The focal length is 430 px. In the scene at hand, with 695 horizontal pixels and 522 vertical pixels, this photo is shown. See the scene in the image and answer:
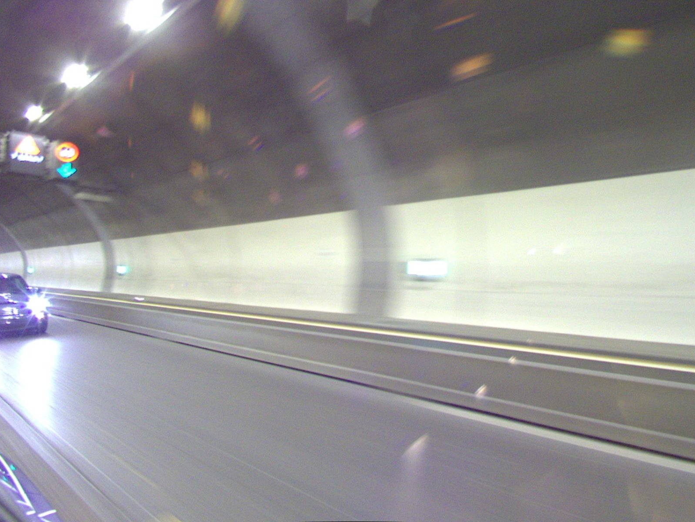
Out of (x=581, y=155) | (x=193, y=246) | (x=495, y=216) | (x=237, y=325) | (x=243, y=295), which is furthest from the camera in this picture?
(x=193, y=246)

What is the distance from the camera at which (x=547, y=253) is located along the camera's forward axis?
9026 mm

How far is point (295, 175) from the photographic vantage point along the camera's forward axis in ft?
43.5

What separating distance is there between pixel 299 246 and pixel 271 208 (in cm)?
173

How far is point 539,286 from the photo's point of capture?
29.8 feet

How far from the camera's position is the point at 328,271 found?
1342 cm

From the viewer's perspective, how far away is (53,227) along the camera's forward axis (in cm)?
3027

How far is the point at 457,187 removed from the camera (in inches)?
399

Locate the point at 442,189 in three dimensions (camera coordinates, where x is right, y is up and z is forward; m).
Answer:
(2.29, 1.66, 10.38)

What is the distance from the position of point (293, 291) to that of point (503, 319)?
7.20m

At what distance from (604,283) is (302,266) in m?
8.80

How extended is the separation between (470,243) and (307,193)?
5.39 metres

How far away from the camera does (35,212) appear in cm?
3003

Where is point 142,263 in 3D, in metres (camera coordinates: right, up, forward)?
(-10.61, -0.12, 22.66)

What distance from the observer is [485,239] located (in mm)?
9954

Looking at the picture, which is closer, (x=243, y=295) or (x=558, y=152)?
(x=558, y=152)

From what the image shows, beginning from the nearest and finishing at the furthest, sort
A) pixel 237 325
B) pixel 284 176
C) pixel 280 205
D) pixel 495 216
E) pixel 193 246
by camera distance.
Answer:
pixel 495 216, pixel 237 325, pixel 284 176, pixel 280 205, pixel 193 246

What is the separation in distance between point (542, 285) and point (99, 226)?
80.7 feet

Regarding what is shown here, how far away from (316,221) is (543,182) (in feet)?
22.5

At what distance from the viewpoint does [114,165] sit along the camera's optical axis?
1905 centimetres

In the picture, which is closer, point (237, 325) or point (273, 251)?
point (237, 325)

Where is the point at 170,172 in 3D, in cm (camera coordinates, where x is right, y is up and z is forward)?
(-691, 334, 1705)
